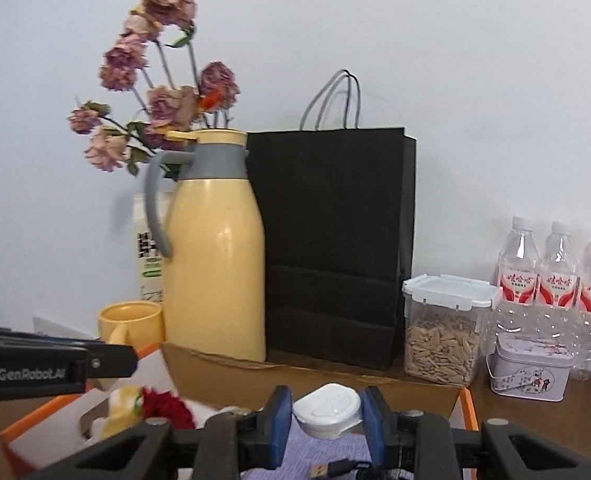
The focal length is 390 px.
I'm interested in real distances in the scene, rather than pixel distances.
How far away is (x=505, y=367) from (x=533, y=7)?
1.842ft

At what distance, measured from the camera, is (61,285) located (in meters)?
1.03

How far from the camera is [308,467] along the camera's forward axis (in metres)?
0.22

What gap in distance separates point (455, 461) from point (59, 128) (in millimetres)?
1239

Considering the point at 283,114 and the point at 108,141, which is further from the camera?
the point at 283,114

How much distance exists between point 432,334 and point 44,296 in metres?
1.18

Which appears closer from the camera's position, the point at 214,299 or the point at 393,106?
the point at 214,299

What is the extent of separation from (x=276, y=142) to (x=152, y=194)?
0.716ft

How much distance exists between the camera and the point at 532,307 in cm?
46.8

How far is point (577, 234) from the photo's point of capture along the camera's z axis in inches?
18.48

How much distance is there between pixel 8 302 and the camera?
4.069 ft

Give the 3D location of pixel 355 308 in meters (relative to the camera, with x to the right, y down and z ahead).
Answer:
(0.081, 0.091, 0.518)

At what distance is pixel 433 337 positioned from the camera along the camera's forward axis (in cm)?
45.5

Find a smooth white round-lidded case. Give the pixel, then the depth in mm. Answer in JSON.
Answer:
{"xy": [327, 409], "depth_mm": 128}

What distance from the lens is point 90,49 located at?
35.72 inches

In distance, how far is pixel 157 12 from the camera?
40.4 cm

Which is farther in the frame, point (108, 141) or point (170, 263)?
point (108, 141)

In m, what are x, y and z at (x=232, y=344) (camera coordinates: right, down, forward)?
(-0.080, 0.129, 0.473)
